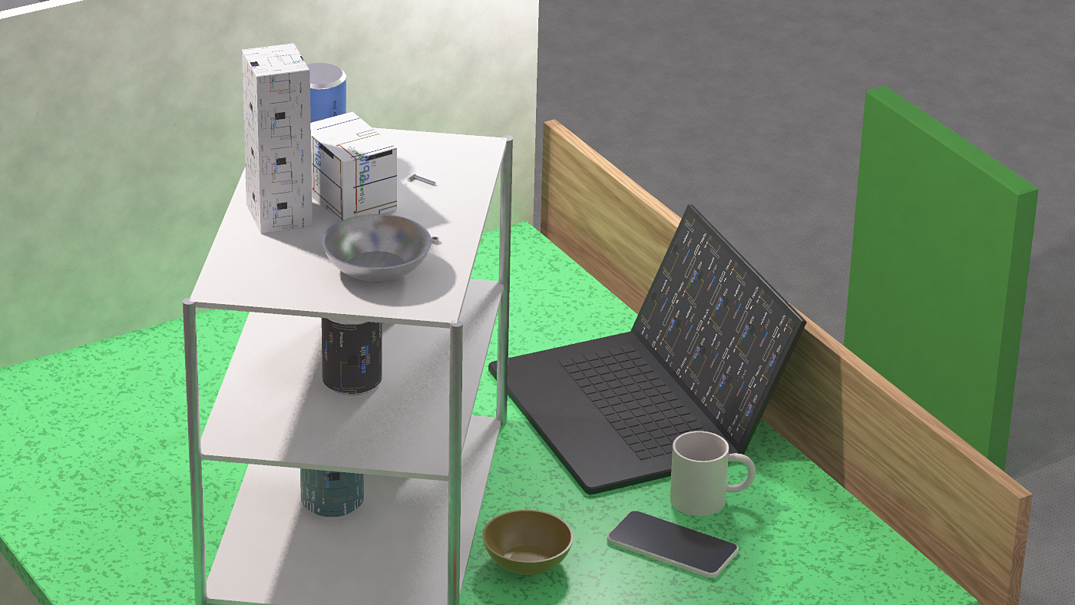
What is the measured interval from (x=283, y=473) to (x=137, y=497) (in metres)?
0.193

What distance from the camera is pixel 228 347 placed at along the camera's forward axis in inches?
171.40

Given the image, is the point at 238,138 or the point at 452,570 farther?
the point at 238,138

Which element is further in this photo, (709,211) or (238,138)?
(709,211)

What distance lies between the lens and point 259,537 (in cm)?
395.4

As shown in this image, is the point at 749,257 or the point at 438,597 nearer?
the point at 438,597

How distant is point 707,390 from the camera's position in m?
4.216

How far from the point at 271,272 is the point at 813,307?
276.7cm

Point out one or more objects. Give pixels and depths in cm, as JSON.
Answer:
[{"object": "box", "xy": [277, 137], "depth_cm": 369.9}, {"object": "bowl", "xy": [376, 246], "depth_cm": 372.4}]

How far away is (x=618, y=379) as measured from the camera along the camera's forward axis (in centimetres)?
428.3

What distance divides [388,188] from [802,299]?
264.3cm

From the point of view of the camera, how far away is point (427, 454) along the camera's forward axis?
3.743m

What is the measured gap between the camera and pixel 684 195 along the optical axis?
6.692 m

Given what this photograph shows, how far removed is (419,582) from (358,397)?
0.245m

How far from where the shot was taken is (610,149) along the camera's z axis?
686.1 cm

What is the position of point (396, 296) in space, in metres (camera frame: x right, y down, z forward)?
(-0.164, -0.007, 3.641)

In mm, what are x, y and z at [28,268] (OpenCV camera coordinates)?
(-692, -46, 4241)

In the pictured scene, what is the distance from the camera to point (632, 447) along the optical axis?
414.0cm
